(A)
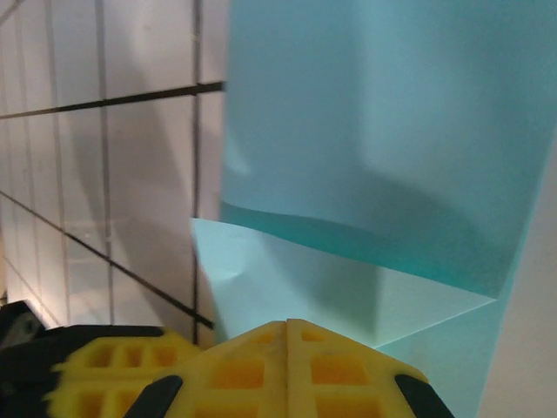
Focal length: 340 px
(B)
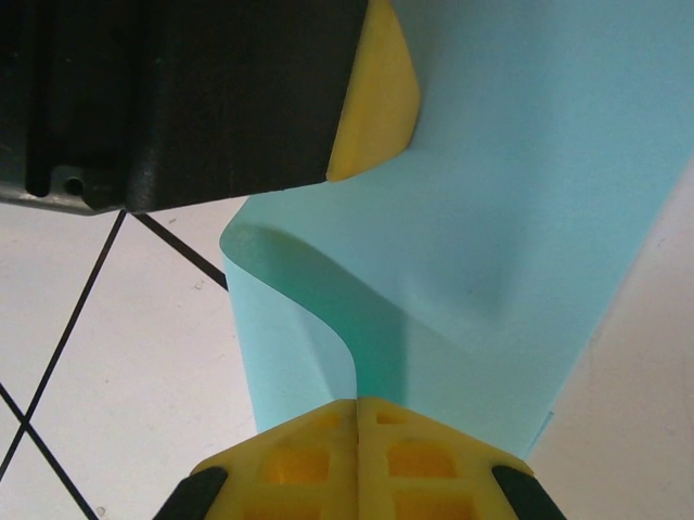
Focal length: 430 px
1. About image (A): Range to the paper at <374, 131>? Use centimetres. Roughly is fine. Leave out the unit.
9
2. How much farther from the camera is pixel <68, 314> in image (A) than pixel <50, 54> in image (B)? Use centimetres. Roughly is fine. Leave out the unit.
24
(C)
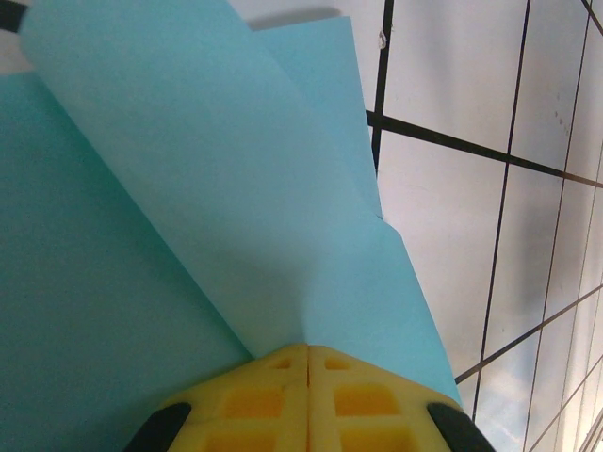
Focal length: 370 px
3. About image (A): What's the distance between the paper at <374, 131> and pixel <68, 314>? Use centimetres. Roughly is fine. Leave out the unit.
33
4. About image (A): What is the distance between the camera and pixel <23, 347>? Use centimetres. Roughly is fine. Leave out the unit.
13
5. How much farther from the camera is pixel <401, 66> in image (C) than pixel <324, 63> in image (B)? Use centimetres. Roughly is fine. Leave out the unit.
3
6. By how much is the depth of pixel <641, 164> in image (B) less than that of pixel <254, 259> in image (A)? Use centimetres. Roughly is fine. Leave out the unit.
3
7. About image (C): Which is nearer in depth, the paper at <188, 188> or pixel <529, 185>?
paper at <188, 188>
